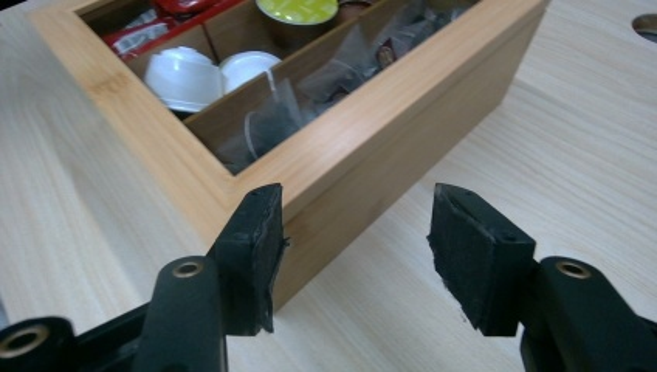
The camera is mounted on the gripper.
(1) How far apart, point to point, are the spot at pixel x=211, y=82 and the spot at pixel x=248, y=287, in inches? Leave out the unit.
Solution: 6.3
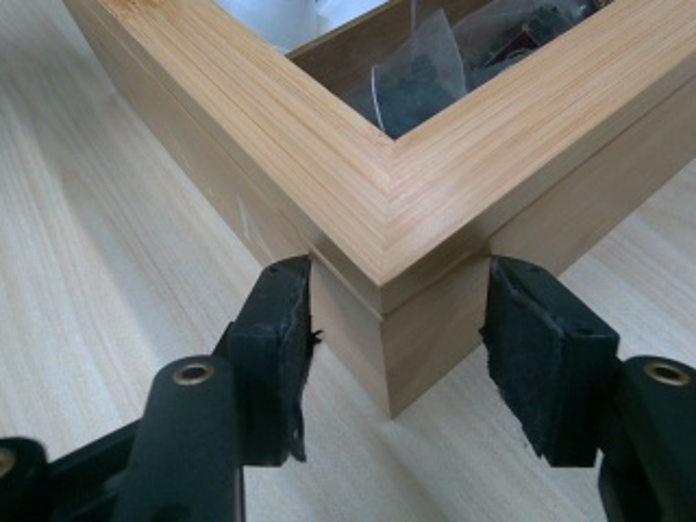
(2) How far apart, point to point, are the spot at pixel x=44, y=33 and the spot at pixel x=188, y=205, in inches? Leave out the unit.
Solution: 7.5
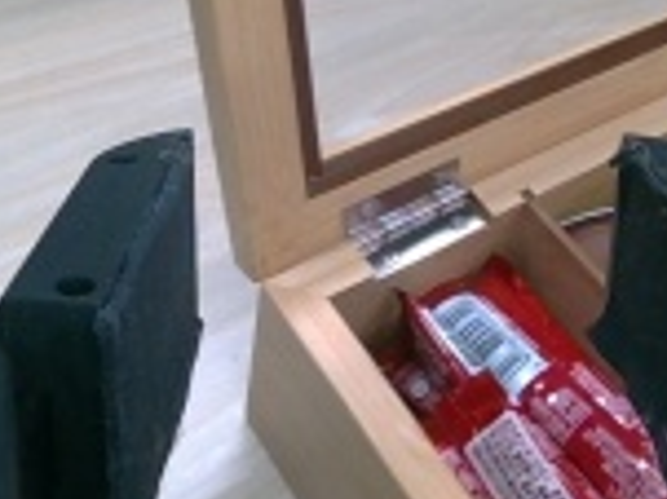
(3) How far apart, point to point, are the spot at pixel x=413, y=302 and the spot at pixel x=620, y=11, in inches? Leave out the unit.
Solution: 4.4
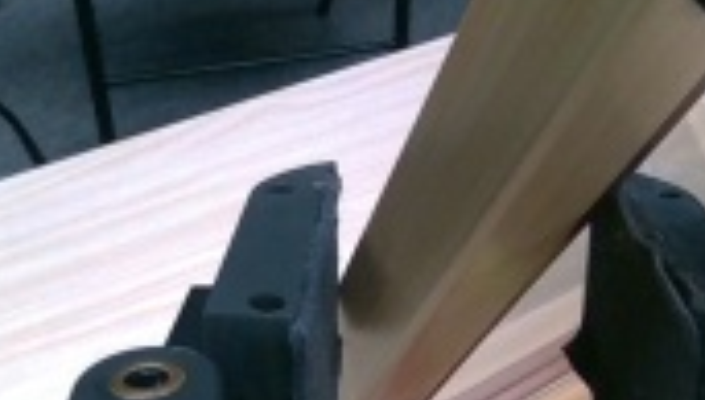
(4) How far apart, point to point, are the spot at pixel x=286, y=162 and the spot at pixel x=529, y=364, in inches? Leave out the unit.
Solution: 8.5
